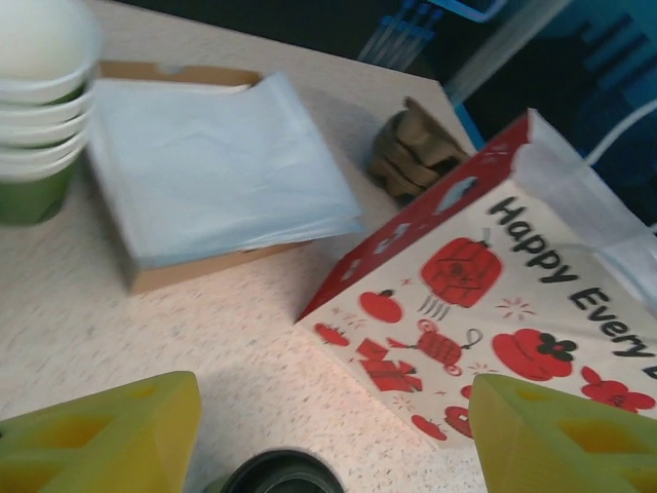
Q: Tell me how far into the scene the brown pulp tray @ column 416, row 150 sits, measured from the camera.
(a) 286 mm
(b) 161 mm
(c) 505 mm
A: (c)
Q: What distance is point column 304, row 459 from the camera at?
(a) 162 mm
(b) 240 mm
(c) 355 mm
(d) 526 mm
A: (b)
Q: What is the Euclidean distance between point column 414, row 24 and point column 304, row 459?
(a) 709 mm
(b) 3310 mm
(c) 1532 mm
(d) 328 mm
A: (a)
Q: For this image, is the camera closer to point column 207, row 378 or not, when compared with point column 486, row 219?
(a) Yes
(b) No
A: (b)
Q: How much farther from the viewer is point column 414, row 24 than point column 168, row 204?
(a) 153 mm
(b) 336 mm
(c) 738 mm
(d) 70 mm
A: (b)
Q: how far away is point column 361, row 294 from the camera in this shot
(a) 74 mm
(b) 159 mm
(c) 340 mm
A: (c)
Q: Can you measure the brown pulp tray @ column 416, row 150 to point column 287, row 439?
(a) 244 mm
(b) 361 mm
A: (b)
Q: From this vantage point, how far off is point column 287, row 439?
(a) 47 mm
(b) 180 mm
(c) 355 mm
(d) 92 mm
A: (c)
